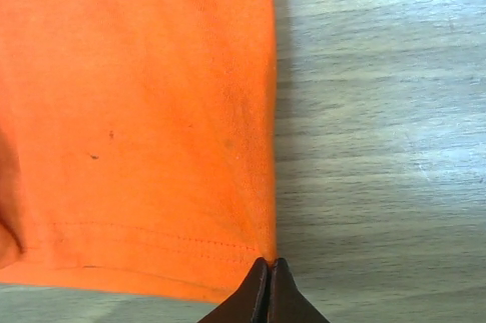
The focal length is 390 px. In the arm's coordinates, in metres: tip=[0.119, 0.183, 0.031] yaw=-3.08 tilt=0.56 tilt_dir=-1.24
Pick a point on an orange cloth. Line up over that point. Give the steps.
Orange cloth: at (120, 90)
Where the gripper would land: (280, 248)
Gap right in the picture ≈ -0.062 m
Gap up in the picture ≈ 0.065 m
Picture right, in the arm's axes = (cos(yaw), sin(yaw)) = (cos(-3.08), sin(-3.08)) = (-0.998, -0.062)
Picture up, in the arm's axes = (-sin(yaw), cos(yaw)) = (0.062, -0.998)
Move = gap right · picture right + gap up · picture up = -0.062 · (-0.998, -0.062) + 0.065 · (0.062, -0.998) = (0.066, -0.061) m
Goal = tip + move = (0.119, 0.183) + (0.066, -0.061) = (0.185, 0.122) m
Length of the move = √(0.066² + (-0.061)²) = 0.090 m
Already lined up (within 0.02 m)? 0.090 ≥ 0.02, so no
